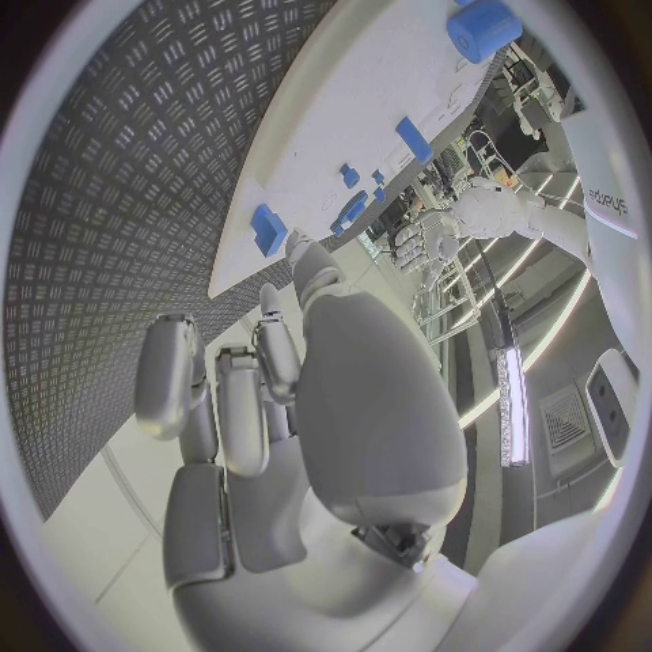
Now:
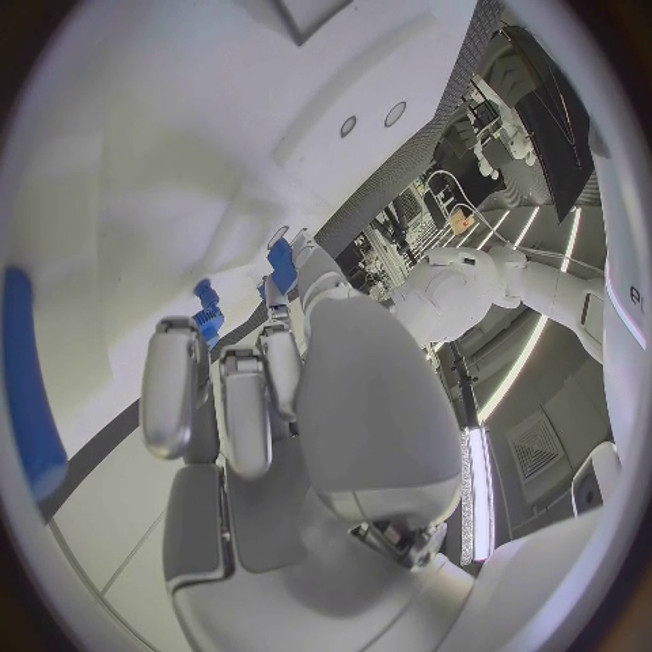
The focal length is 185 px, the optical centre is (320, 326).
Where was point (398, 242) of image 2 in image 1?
[445, 188]
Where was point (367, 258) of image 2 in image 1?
[411, 210]
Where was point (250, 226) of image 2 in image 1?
[400, 148]
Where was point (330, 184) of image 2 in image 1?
[424, 136]
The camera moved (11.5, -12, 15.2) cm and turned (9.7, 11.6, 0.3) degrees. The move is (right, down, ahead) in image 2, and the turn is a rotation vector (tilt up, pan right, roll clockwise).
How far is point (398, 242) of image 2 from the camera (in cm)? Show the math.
In image 1: (445, 188)
Lens distortion: too large to triangulate
Depth ≈ 69.7 cm
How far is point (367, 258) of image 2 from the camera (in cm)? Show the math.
In image 1: (411, 210)
Lens distortion: too large to triangulate
Depth ≈ 192.9 cm
